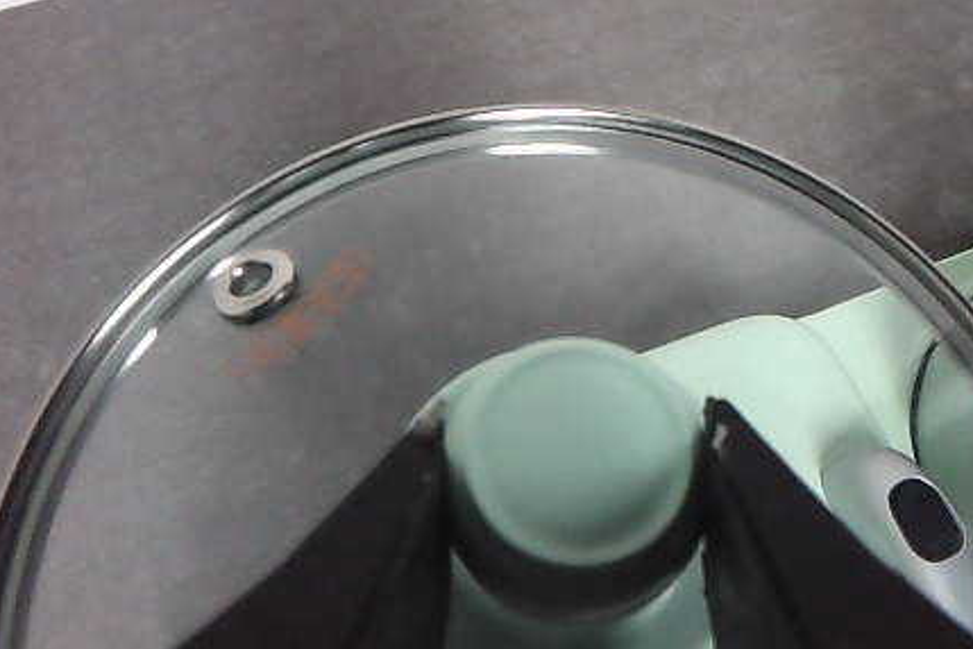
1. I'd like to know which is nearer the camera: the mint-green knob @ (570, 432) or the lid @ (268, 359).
The mint-green knob.
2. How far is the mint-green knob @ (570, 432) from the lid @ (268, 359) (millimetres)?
Approximately 70 millimetres.
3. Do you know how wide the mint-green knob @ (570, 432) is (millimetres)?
Approximately 26 millimetres.
